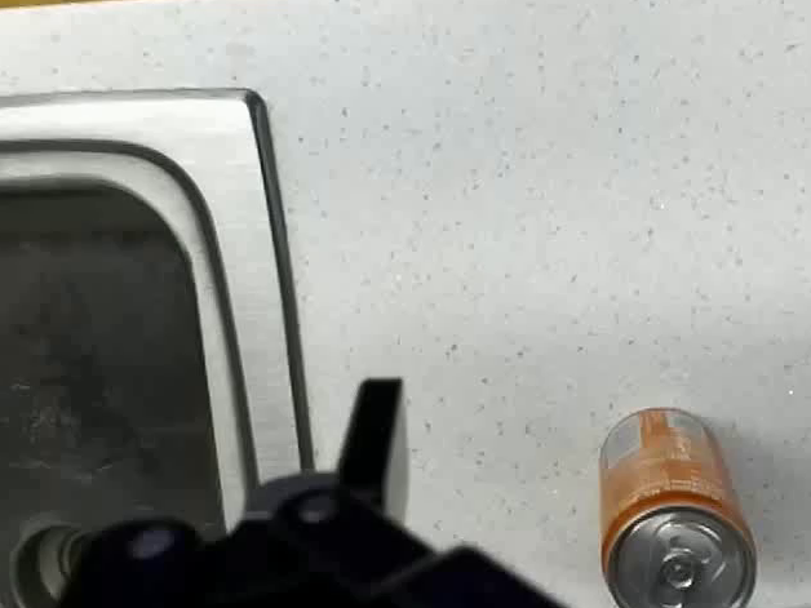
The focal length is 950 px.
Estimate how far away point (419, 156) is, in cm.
42.7
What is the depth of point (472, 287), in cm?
43.7
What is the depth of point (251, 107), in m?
0.424
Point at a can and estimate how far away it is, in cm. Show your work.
Location: (677, 544)
Edge pixels: (601, 514), (739, 507)
Span in the image = √((739 - 601)² + (514 - 507)²) = 138 px
Actual span ≈ 5.1 cm
Distance = focal length · actual span / span in the image = 950 · 5.1 / 138 = 35.1 cm
